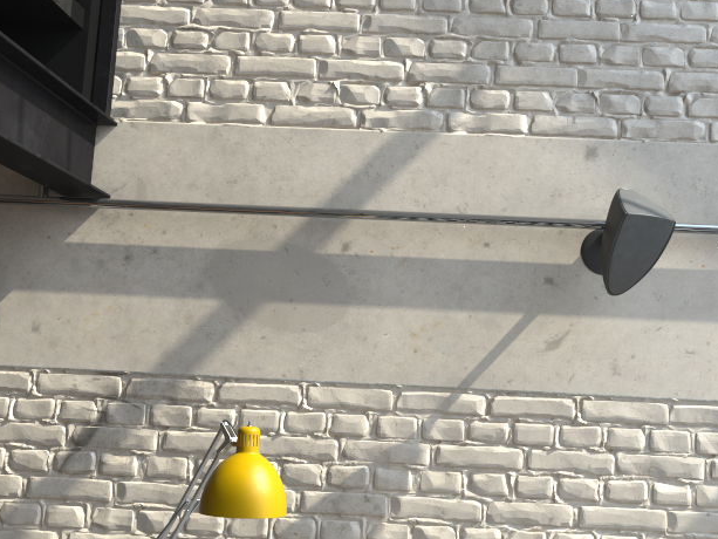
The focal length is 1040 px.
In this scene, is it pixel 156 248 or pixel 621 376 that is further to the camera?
pixel 156 248

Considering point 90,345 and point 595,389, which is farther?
point 90,345

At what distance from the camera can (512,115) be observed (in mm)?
3166

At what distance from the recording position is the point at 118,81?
3330mm

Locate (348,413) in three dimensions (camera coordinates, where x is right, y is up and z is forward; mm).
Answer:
(-30, -429, 3116)

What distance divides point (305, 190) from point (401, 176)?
0.98ft

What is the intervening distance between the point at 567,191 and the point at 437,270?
463mm

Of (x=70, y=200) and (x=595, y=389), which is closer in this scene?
(x=595, y=389)

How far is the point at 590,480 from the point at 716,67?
132 cm

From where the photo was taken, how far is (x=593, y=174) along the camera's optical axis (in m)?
3.11

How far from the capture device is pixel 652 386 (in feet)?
9.88

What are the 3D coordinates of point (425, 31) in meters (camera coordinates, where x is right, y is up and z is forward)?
(0.21, 0.75, 3.23)

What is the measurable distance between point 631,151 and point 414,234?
28.1 inches

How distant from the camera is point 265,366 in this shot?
3.15 metres

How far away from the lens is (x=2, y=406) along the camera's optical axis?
10.6 feet

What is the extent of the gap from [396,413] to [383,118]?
0.90 m

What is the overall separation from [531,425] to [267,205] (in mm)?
1031

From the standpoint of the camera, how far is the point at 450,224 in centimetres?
314

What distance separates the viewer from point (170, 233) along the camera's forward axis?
128 inches

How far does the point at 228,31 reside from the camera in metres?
3.31

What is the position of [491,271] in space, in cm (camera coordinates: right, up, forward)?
(40, -1, 311)
